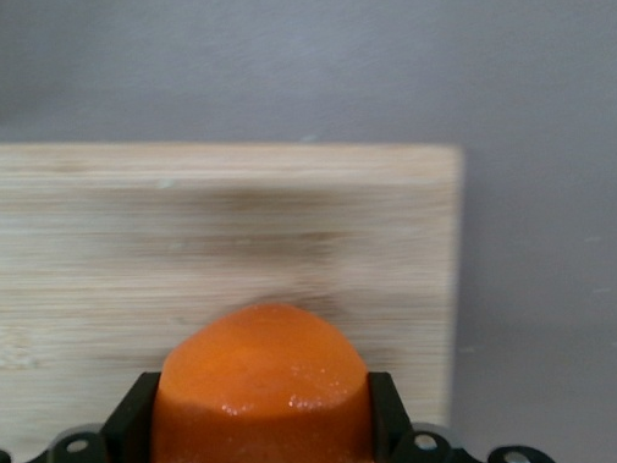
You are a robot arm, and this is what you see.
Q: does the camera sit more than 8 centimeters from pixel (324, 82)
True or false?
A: True
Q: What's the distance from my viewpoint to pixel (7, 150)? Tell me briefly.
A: Depth: 17.3 centimeters.
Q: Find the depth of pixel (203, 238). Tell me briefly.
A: Somewhere near 18.5 centimeters.
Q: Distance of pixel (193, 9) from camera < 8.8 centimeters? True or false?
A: False
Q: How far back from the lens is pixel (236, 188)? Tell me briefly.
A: Maybe 18.2 centimeters.
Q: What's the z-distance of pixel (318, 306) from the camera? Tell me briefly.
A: Depth: 19.4 centimeters.
